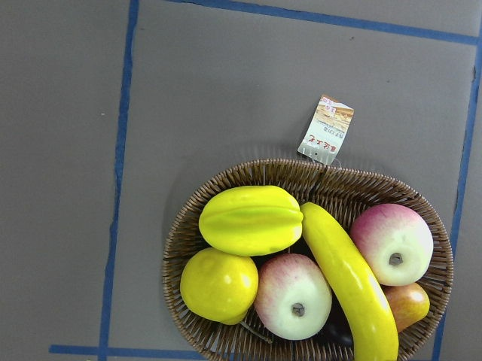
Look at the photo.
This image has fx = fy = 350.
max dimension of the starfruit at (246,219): 10 centimetres
